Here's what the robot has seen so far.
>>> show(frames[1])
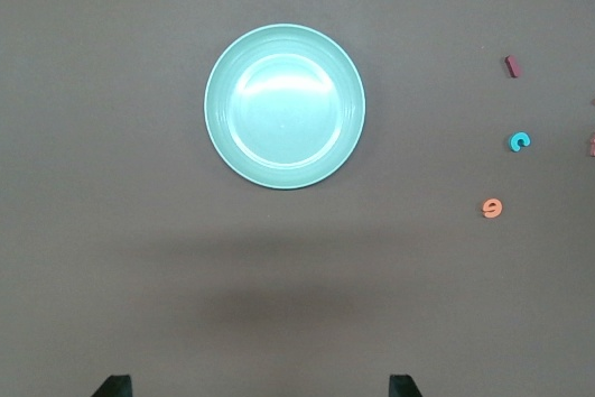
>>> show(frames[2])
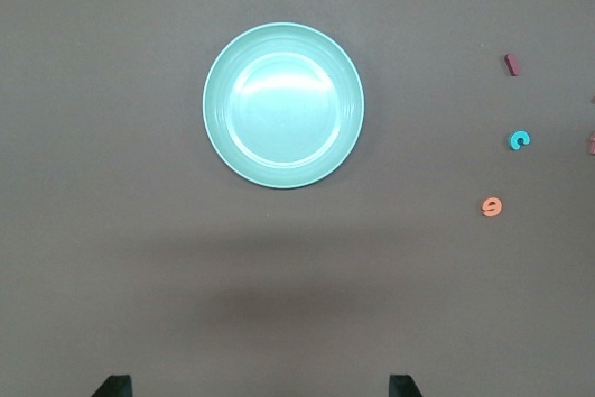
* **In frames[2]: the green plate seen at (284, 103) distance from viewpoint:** 54.4 cm
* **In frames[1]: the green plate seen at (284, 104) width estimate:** 19.8 cm
